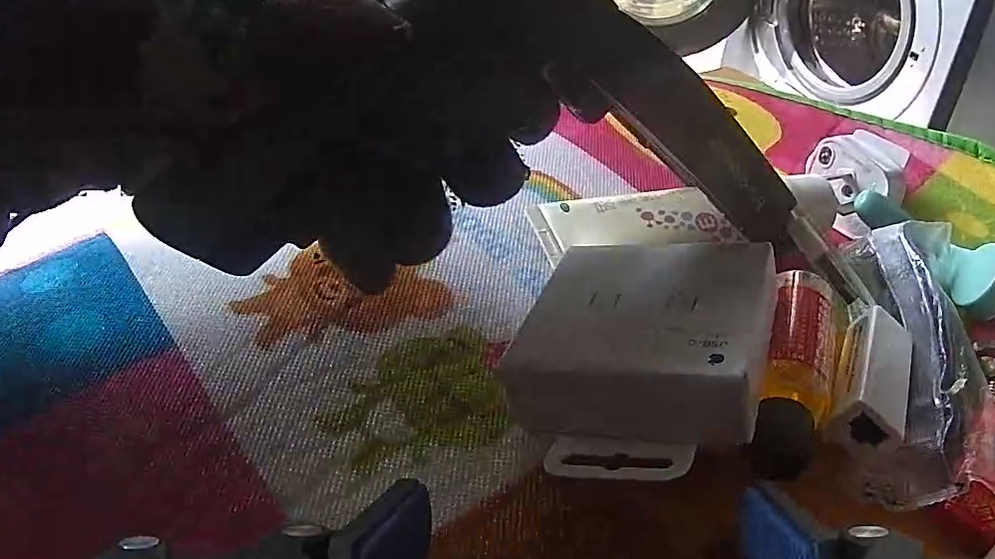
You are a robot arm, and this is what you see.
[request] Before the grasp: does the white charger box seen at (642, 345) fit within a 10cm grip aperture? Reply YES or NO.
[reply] YES
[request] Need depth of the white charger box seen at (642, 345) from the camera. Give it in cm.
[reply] around 18.3cm
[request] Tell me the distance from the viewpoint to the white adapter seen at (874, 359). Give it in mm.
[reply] around 226mm
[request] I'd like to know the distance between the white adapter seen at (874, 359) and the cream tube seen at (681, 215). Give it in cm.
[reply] around 7.8cm
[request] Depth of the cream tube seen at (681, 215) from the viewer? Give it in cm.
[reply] around 23.9cm
